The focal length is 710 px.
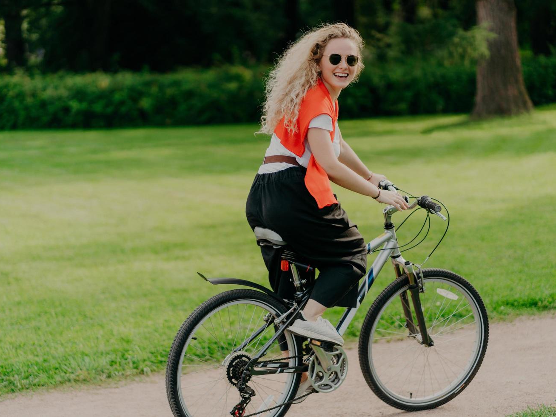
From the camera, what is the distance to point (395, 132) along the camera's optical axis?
768 inches

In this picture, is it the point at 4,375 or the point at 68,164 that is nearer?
the point at 4,375

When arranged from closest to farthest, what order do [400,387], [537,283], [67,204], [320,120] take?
[320,120] → [400,387] → [537,283] → [67,204]

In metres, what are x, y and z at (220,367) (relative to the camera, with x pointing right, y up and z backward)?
(-0.29, -0.82, -3.63)

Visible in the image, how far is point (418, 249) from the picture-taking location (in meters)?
7.55

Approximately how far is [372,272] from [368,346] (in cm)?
39

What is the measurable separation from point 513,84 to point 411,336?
16381 millimetres

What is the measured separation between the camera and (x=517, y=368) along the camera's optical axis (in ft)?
14.6

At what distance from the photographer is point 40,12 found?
3270cm

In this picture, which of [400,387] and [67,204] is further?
[67,204]

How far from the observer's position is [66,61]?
108ft

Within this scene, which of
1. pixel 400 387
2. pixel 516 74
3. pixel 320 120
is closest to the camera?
pixel 320 120

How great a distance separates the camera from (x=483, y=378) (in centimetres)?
433

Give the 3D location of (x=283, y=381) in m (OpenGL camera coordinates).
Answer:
(0.04, -1.02, -4.18)

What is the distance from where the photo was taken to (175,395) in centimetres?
335

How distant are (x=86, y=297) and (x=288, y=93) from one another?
353 cm

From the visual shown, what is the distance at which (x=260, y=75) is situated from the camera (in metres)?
24.2

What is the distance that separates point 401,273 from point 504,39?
16.3 meters

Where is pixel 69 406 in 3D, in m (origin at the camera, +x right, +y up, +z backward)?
(-1.22, -1.16, -4.15)

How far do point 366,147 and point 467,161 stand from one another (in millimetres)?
3628

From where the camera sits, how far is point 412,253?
290 inches

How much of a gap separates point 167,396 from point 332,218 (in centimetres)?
117

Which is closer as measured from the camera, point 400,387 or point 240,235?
point 400,387
